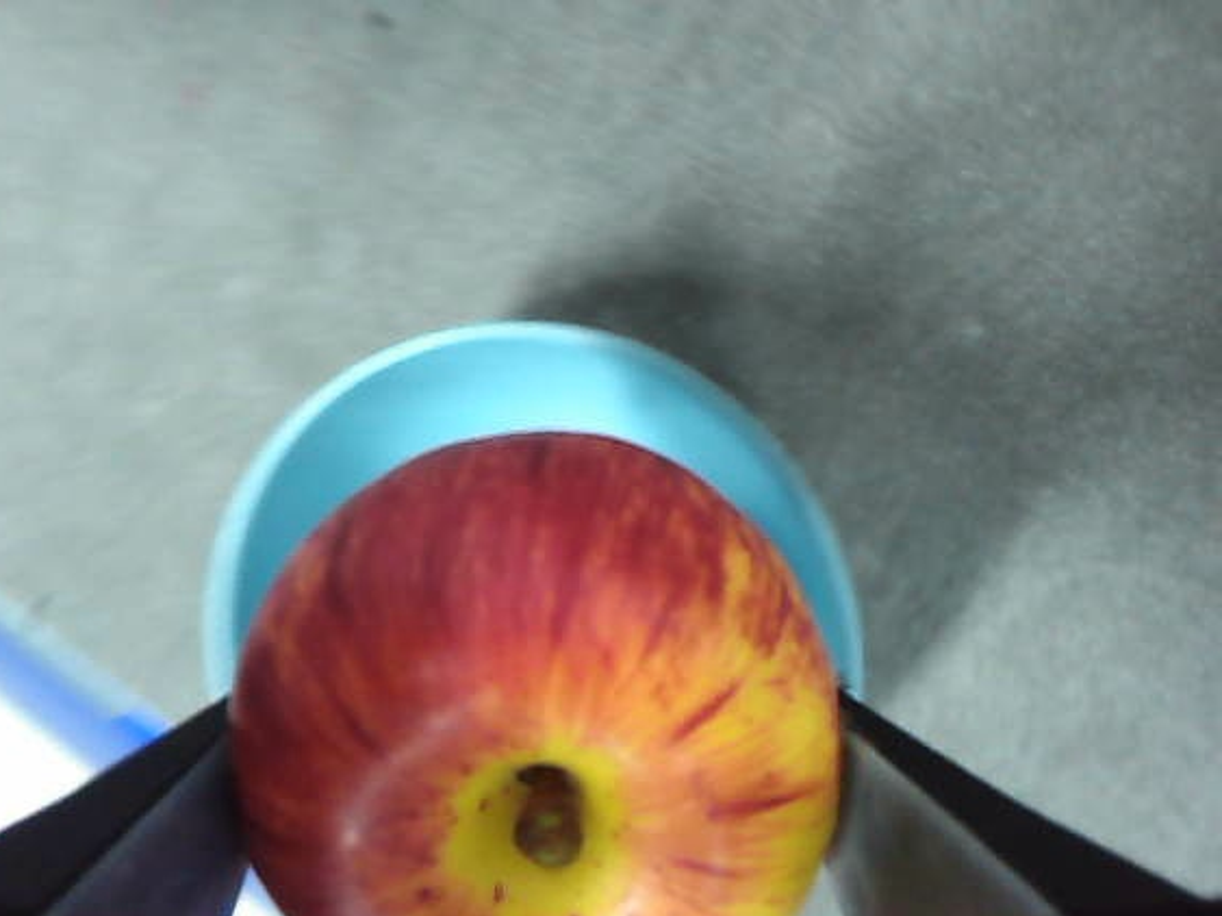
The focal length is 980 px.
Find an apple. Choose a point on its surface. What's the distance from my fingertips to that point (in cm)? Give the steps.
Where the fingertips would meet: pixel (543, 706), depth ≈ 13.4 cm
Apple: pixel (535, 710), depth ≈ 9.4 cm
Forward = object depth − fingertip depth = 9.4 − 13.4 = -4.0 cm
Right of the fingertips ≈ -0.1 cm
Down from the fingertips ≈ -0.7 cm
Straight-line distance = √(forward² + right² + down²) = √((-4.0)² + (-0.1)² + (-0.7)²) = 4.1 cm
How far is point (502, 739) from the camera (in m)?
0.095
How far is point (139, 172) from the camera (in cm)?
23.9
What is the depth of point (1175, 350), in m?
0.190
